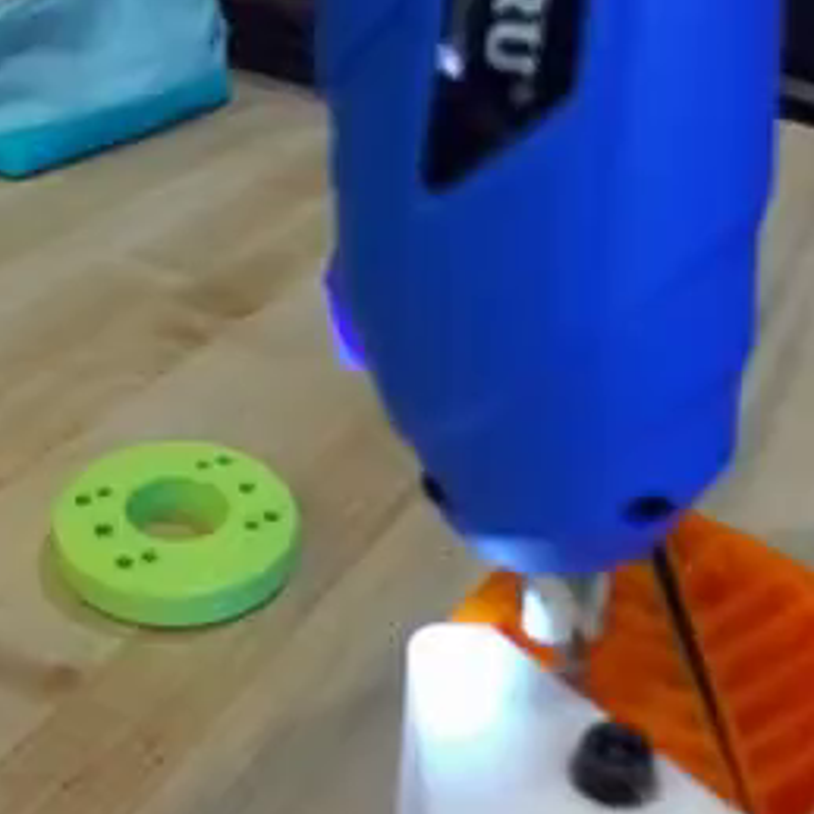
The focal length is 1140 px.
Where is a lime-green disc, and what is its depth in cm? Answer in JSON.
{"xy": [171, 517], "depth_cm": 43.4}
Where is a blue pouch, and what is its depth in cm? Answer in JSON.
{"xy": [89, 55], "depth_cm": 69.5}
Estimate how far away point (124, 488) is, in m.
0.422
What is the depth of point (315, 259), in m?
0.628
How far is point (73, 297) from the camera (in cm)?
56.9
